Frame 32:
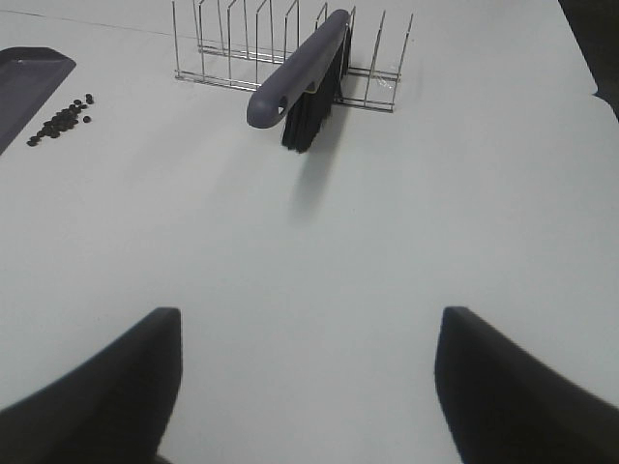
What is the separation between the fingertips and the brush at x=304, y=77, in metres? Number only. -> 0.373
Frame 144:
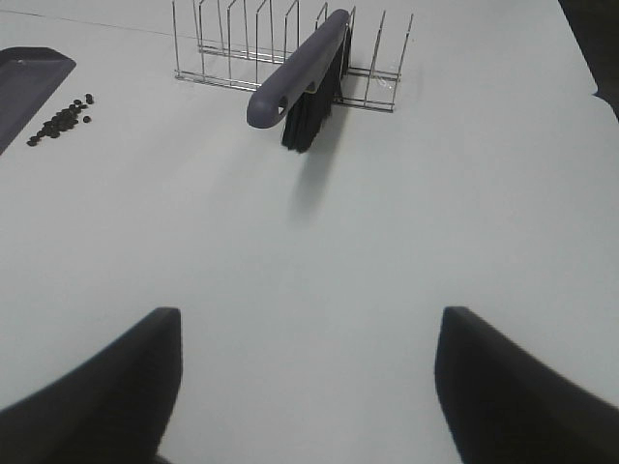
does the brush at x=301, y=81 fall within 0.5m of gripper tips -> yep
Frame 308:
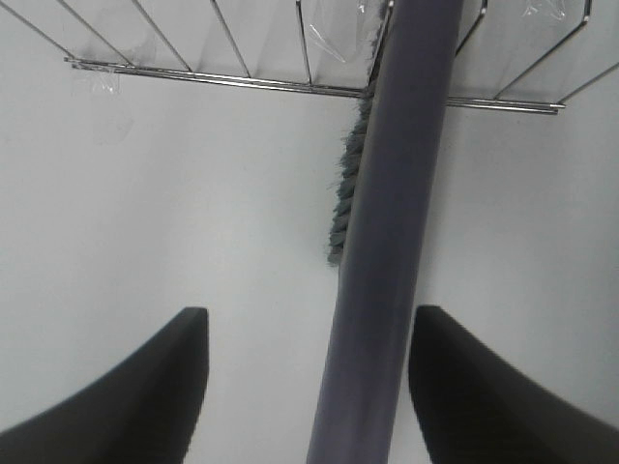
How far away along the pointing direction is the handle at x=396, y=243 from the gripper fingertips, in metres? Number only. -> 0.064
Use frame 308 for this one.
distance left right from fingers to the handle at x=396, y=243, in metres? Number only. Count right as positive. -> +0.034
